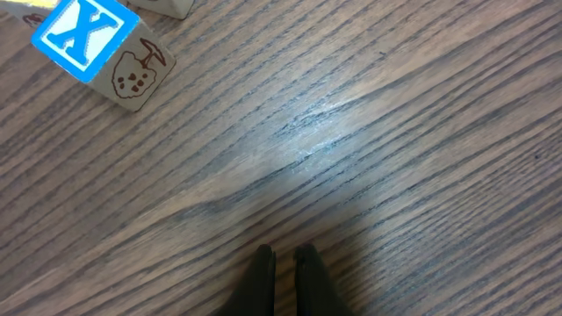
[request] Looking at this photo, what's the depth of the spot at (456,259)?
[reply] It's roughly 10.6 cm from the lens.
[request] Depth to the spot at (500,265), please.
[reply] Somewhere near 10.4 cm.
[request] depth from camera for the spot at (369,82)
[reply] The spot at (369,82) sits about 11.9 cm away.
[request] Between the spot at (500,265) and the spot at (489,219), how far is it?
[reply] ~1.7 cm
